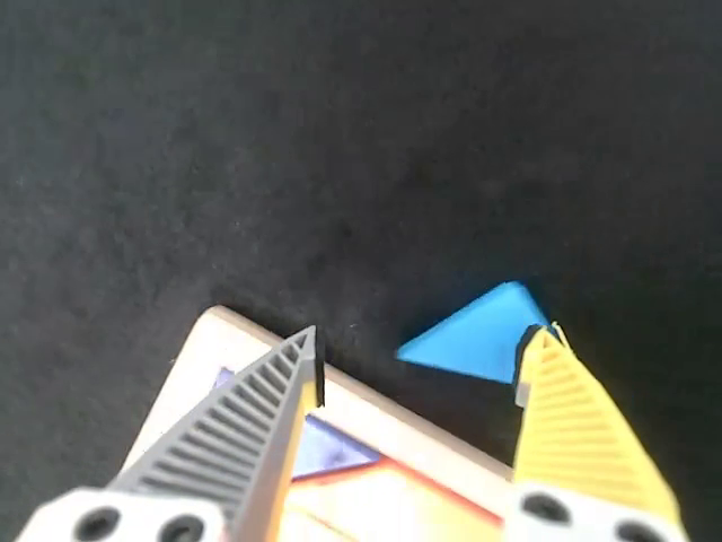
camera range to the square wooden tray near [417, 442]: 13.9cm
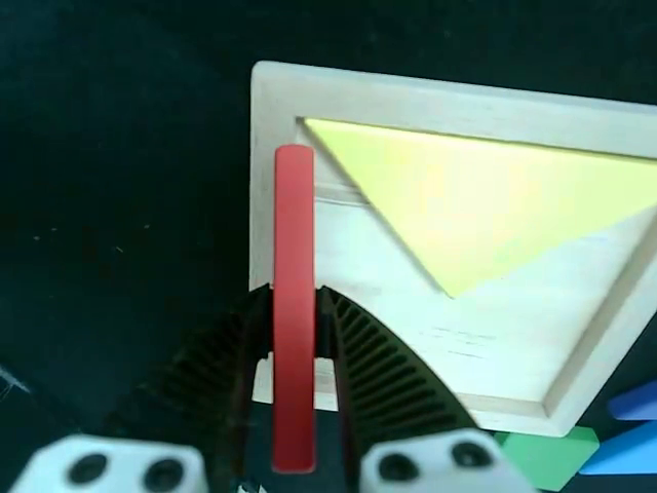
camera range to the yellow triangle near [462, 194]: 12.3cm
